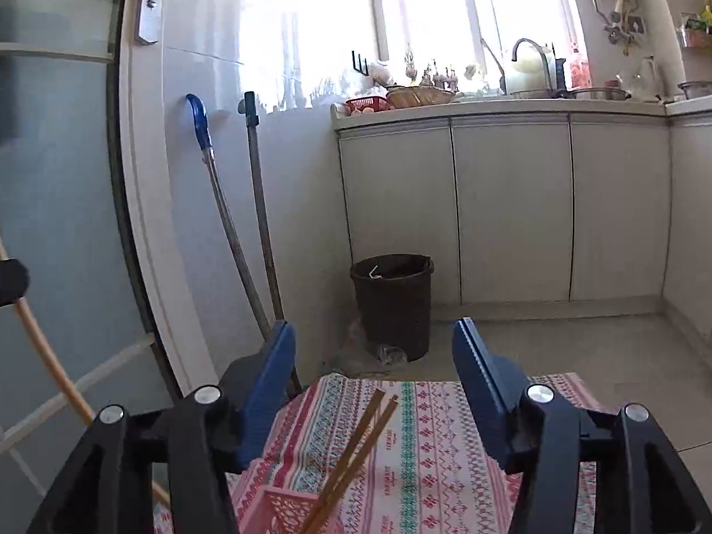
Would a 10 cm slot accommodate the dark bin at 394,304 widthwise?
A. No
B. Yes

A

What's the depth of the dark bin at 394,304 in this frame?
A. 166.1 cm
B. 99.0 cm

B

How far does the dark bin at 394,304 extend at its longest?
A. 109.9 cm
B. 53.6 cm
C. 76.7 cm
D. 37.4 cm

D

